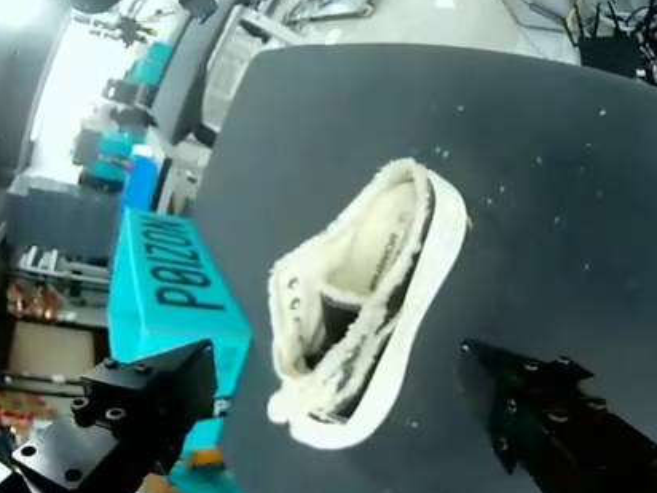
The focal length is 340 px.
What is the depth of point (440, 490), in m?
0.206
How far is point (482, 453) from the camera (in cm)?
19.4
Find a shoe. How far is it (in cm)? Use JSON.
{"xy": [412, 235], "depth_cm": 22.1}
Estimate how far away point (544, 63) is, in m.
0.210
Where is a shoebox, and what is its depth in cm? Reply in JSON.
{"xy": [171, 300], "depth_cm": 41.4}
